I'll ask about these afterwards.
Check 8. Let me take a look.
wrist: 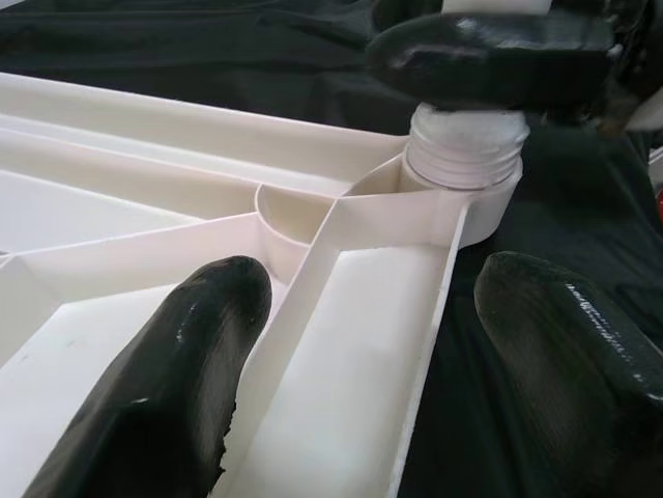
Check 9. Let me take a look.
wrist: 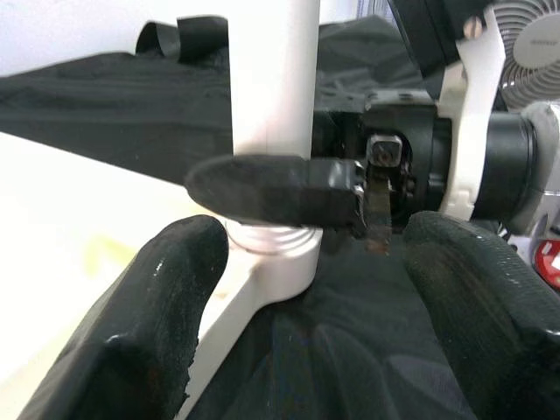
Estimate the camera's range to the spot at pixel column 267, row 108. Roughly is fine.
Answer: 14cm
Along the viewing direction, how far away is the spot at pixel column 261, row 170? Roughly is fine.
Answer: 13cm
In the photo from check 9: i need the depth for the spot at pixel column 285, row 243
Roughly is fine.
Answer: 19cm
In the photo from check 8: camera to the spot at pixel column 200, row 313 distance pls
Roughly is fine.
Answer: 7cm
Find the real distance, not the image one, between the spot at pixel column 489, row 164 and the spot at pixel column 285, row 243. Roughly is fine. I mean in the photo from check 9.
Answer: 10cm
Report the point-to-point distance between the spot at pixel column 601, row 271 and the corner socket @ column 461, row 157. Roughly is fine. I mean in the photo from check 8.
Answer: 11cm
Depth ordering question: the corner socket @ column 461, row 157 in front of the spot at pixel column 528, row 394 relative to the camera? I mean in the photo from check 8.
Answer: No
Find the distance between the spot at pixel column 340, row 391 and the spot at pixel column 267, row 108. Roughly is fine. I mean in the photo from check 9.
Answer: 14cm
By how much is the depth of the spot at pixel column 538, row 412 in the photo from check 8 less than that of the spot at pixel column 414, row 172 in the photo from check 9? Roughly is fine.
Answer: 6cm
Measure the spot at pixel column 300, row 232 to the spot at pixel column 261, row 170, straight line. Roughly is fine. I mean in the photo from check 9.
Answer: 7cm
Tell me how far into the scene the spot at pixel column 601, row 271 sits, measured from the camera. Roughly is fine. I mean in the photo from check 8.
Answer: 22cm
